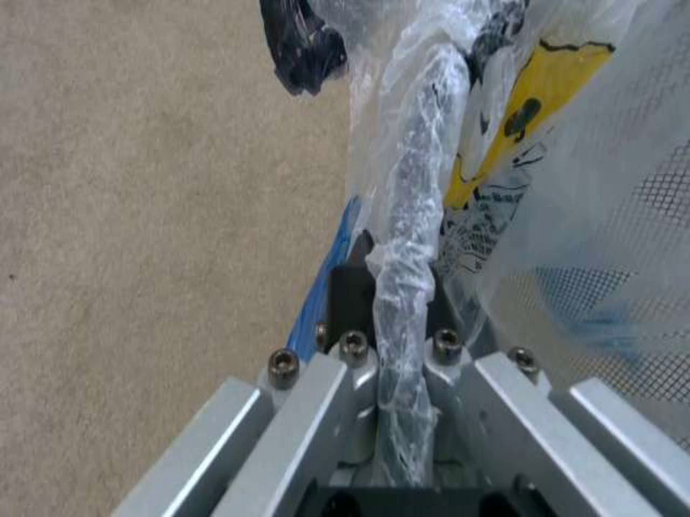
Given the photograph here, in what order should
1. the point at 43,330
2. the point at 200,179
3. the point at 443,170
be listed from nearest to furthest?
1. the point at 443,170
2. the point at 43,330
3. the point at 200,179

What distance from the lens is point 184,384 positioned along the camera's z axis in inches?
15.22

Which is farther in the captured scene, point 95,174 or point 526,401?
point 95,174

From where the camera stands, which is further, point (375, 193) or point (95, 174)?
point (95, 174)

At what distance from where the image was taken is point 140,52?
50.5 cm

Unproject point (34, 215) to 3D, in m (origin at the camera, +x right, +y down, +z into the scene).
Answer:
(-0.362, -0.040, 0.404)

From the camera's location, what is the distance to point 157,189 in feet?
1.45

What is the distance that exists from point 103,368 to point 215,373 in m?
0.11

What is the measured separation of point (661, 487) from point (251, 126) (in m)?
0.52

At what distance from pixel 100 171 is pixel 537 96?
485 millimetres

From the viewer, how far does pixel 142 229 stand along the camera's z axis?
42.3 centimetres

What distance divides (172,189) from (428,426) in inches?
17.38

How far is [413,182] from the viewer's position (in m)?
0.10

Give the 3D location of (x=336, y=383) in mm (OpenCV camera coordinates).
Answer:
(-2, 22, 83)

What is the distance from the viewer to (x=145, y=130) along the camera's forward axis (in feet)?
1.53

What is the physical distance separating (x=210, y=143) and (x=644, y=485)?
1.654 feet

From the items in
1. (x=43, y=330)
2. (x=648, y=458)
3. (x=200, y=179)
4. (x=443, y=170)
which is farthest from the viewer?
(x=200, y=179)

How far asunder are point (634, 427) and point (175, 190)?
0.47m

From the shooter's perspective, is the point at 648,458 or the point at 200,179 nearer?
the point at 648,458

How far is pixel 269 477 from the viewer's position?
0.06 m

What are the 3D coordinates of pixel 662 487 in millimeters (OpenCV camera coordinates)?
(58, 31, 63)

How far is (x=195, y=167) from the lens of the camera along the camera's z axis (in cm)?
46.4

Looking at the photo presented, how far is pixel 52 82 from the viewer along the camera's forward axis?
46.4 cm
